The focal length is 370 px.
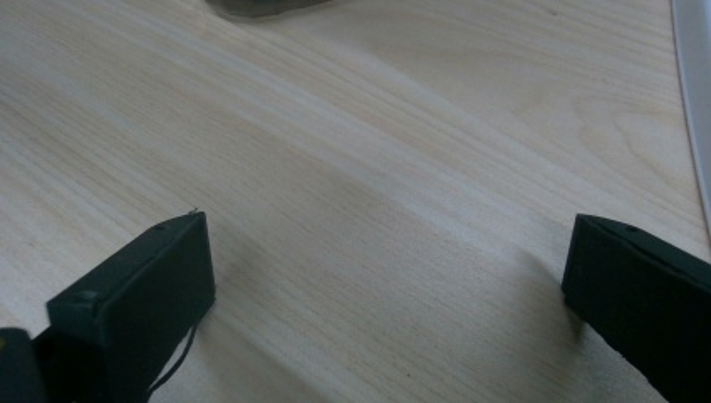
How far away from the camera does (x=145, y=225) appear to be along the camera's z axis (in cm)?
10.5

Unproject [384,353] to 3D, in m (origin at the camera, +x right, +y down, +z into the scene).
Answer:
(0.007, 0.038, 0.090)

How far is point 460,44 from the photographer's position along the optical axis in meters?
0.140

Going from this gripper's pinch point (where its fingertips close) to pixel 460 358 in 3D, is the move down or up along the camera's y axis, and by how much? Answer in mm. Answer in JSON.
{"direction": "down", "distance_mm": 32}

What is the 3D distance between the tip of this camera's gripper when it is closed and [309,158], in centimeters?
3.1

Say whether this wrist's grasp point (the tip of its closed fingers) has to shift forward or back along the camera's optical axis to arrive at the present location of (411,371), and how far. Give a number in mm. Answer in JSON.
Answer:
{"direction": "back", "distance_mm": 24}

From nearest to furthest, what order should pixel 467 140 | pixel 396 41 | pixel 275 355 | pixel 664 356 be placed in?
pixel 664 356 < pixel 275 355 < pixel 467 140 < pixel 396 41

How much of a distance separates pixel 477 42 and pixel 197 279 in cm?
12.9

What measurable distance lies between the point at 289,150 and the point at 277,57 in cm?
4.2

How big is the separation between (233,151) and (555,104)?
4.36 inches

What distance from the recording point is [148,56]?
137mm

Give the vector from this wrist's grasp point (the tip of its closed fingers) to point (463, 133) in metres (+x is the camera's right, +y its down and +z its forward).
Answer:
(0.027, -0.029, 0.008)

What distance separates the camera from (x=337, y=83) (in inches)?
5.14

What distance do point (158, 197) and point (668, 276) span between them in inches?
4.85

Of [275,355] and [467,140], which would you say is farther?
[467,140]

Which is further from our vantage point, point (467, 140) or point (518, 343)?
point (467, 140)

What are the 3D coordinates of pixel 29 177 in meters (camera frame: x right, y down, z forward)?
(-0.101, -0.007, 0.113)

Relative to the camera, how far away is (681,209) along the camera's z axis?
108mm

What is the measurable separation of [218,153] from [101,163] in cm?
3.7

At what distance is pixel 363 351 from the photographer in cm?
9.0

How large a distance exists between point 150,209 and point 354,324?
6.9 centimetres

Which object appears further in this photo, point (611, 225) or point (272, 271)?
point (272, 271)

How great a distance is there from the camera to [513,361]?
0.090 meters

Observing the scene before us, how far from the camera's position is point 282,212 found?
4.24 inches

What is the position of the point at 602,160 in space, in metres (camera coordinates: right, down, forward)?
(0.080, -0.013, 0.116)

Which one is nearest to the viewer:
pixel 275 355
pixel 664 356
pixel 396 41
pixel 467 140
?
pixel 664 356

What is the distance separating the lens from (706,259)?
0.101 meters
